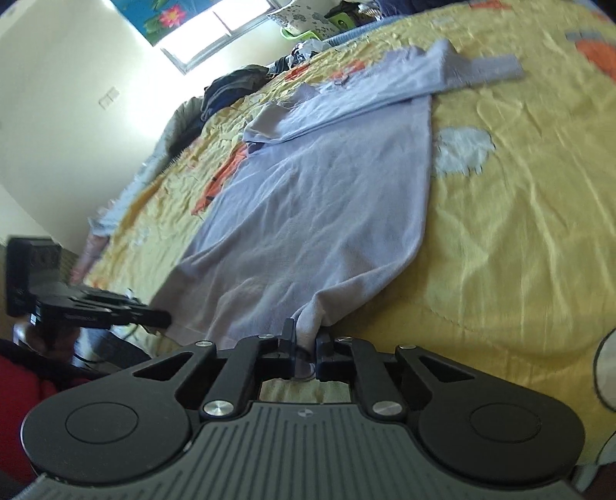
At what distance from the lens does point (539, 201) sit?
4.74 inches

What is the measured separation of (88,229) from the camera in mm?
1917

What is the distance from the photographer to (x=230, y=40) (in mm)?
1866

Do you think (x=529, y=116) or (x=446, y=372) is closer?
(x=446, y=372)

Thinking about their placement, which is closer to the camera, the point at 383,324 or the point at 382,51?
the point at 383,324

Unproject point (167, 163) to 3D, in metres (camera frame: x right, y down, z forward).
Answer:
(-0.610, -0.421, 1.134)

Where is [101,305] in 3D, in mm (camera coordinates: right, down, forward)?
(-202, 49, 233)

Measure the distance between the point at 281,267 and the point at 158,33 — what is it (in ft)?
8.259

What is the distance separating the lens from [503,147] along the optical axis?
0.510 feet

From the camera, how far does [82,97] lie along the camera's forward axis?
147.5cm

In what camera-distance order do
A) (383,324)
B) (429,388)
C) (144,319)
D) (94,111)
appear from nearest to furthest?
1. (429,388)
2. (383,324)
3. (144,319)
4. (94,111)

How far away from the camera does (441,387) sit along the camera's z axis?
0.198 feet

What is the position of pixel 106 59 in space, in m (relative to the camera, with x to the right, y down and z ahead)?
(-1.559, -1.560, 1.437)

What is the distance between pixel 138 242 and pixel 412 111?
1.863 ft

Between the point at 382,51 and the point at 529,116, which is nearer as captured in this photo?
the point at 529,116

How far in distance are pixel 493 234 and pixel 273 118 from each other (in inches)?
15.63

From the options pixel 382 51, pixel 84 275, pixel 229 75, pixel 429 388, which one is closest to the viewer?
pixel 429 388

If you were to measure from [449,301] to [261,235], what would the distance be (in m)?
0.176

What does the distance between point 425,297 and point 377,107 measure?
0.238 meters

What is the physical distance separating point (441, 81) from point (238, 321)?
296 mm

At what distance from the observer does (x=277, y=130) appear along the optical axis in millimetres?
399

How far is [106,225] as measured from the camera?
1.106m

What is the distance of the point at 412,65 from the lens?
0.294 meters
